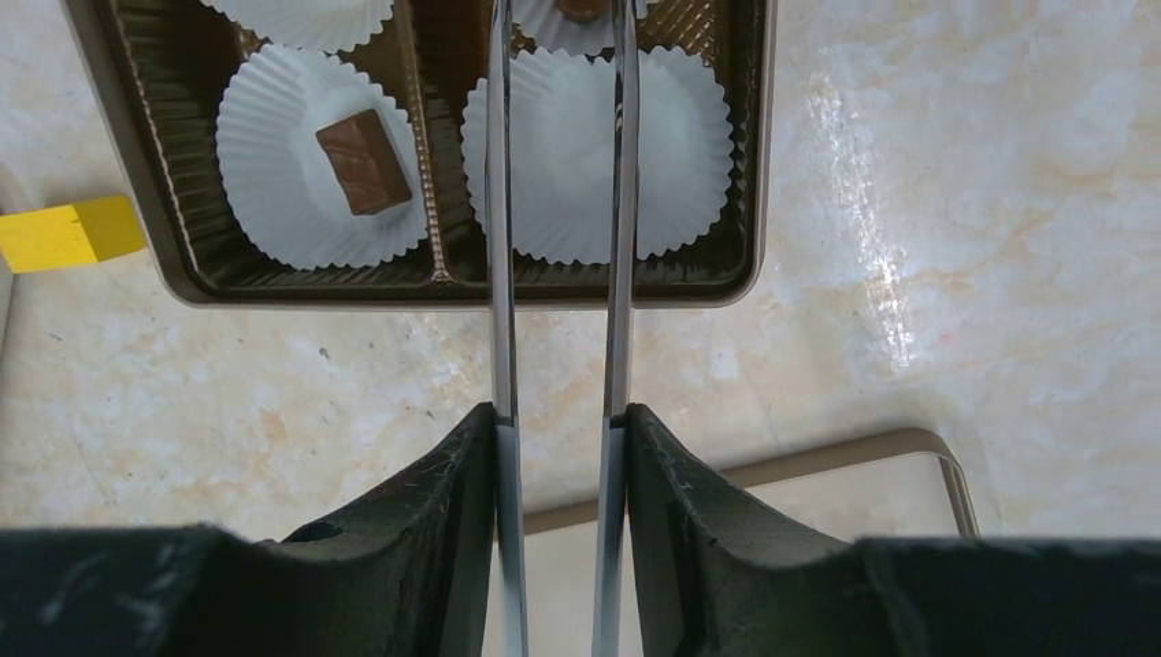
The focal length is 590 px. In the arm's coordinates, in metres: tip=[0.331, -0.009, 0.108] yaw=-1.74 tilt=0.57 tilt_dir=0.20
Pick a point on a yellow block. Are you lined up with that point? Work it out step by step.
Yellow block: pixel (82, 233)
Going straight down, the gripper lands at: (621, 308)
Offset right in the picture ≈ -0.223 m
Offset up in the picture ≈ 0.025 m
Picture right, in the arm's axes = (cos(yaw), sin(yaw)) = (cos(-1.74), sin(-1.74)) = (-0.168, -0.986)
Picture up, in the arm's axes = (-sin(yaw), cos(yaw)) = (0.986, -0.168)
Move = offset right × picture right + offset up × picture up = -0.223 × (-0.168, -0.986) + 0.025 × (0.986, -0.168) = (0.062, 0.216) m
New position = tip + move = (0.331, -0.009) + (0.062, 0.216) = (0.393, 0.207) m
Length of the move = √(0.062² + 0.216²) = 0.225 m
Lined up (within 0.02 m)? 0.225 ≥ 0.02, so no
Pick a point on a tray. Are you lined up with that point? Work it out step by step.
Tray: pixel (163, 47)
Going straight down, the gripper lands at: (621, 308)
Offset right in the picture ≈ -0.150 m
Offset up in the picture ≈ 0.092 m
Picture right, in the arm's axes = (cos(yaw), sin(yaw)) = (cos(-1.74), sin(-1.74)) = (-0.168, -0.986)
Picture up, in the arm's axes = (-sin(yaw), cos(yaw)) = (0.986, -0.168)
Move = offset right × picture right + offset up × picture up = -0.150 × (-0.168, -0.986) + 0.092 × (0.986, -0.168) = (0.116, 0.132) m
New position = tip + move = (0.331, -0.009) + (0.116, 0.132) = (0.447, 0.123) m
Length of the move = √(0.116² + 0.132²) = 0.176 m
Lined up (within 0.02 m)? 0.176 ≥ 0.02, so no
